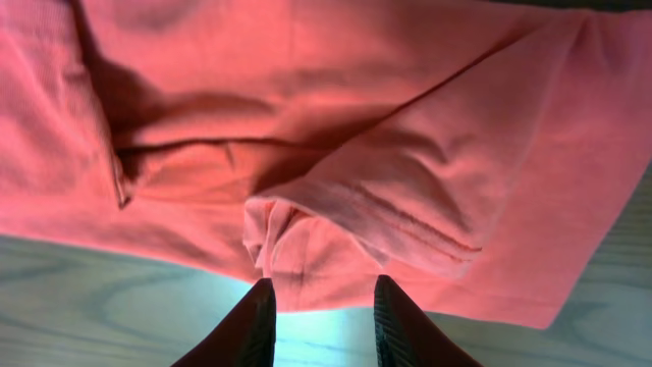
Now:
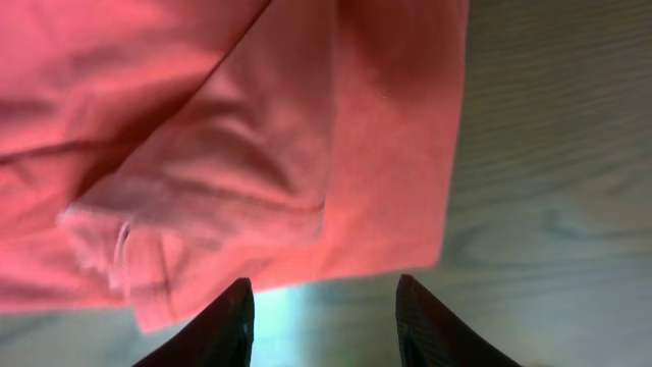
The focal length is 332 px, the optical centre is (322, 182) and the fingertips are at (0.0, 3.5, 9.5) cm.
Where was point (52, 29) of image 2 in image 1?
[293, 49]
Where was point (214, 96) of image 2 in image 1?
[406, 127]
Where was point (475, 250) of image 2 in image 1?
[586, 326]
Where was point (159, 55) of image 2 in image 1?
[372, 84]
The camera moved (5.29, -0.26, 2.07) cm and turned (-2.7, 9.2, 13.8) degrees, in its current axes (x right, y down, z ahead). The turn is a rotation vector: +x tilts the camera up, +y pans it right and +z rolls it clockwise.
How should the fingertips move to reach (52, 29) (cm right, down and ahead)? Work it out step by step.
Same point in image 1: (293, 49)
Lens distortion: small
With the camera's turn undone = (293, 49) rotated by (2.7, -9.2, -13.8) degrees = (202, 44)
Shift in x = 202 - 52 = 150 px
Pixels from centre = 202 - 322 = -120 px
Depth = (focal length * move right - pixels from centre * move ahead) / shift = (332 * 5.29 - (-120) * 2.07) / 150 = (1756.28 - (-248.4)) / 150 = 2004.68 / 150 = 13.4 cm
Right of the camera: about -11.1 cm
Down from the camera: about -6.2 cm
Offset = (right, down, depth) - fingertips = (-11.1, -6.2, 13.4) - (0.0, 3.5, 9.5) = (-11.1, -9.7, 3.9) cm
Between the fingers? no
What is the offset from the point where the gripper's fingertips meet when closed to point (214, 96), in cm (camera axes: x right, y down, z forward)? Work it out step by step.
Same point in image 1: (406, 127)
Lens distortion: small
With the camera's turn undone = (406, 127) rotated by (2.7, -9.2, -13.8) degrees = (335, 100)
Shift in x = 335 - 214 = 121 px
Pixels from centre = 335 - 322 = 13 px
Depth = (focal length * move right - pixels from centre * move ahead) / shift = (332 * 5.29 - 13 * 2.07) / 121 = (1756.28 - 26.91) / 121 = 1729.37 / 121 = 14.3 cm
Right of the camera = (x - centre x) * depth / focal length = (214 - 322) * 14.3 / 332 = -4.7 cm
Down from the camera = (y - centre y) * depth / focal length = (96 - 182) * 14.3 / 332 = -3.7 cm
Offset = (right, down, depth) - fingertips = (-4.7, -3.7, 14.3) - (0.0, 3.5, 9.5) = (-4.7, -7.2, 4.8) cm
Between the fingers? no
